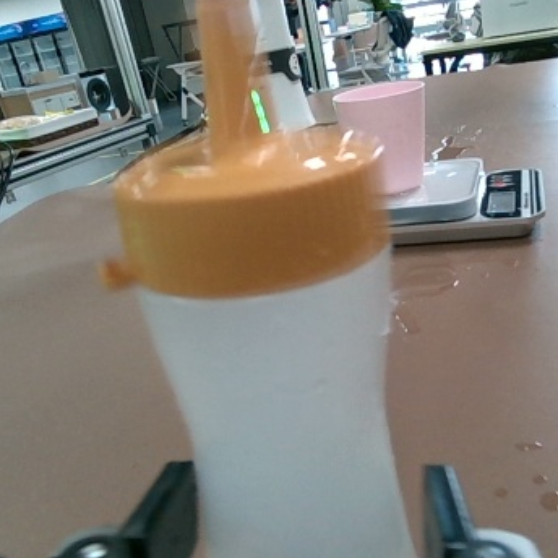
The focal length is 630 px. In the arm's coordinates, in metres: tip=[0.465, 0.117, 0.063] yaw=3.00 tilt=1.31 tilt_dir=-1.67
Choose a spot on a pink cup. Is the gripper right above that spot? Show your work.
Pink cup: at (388, 112)
Where the gripper would land: (312, 493)
Gap right in the image ≈ 0.049 m
Gap up in the image ≈ 0.377 m
Image right, in the arm's axes = (cos(yaw), sin(yaw)) = (cos(3.00), sin(3.00)) = (-0.990, 0.141)
Image up, in the arm's axes = (-sin(yaw), cos(yaw)) = (-0.141, -0.990)
Move = gap right × image right + gap up × image up = 0.049 × (-0.990, 0.141) + 0.377 × (-0.141, -0.990) = (-0.102, -0.366) m
Target = tip + move = (0.465, 0.117) + (-0.102, -0.366) = (0.363, -0.249) m
Length of the move = √((-0.102)² + (-0.366)²) = 0.380 m
Lined up (within 0.02 m)? 0.380 ≥ 0.02, so no
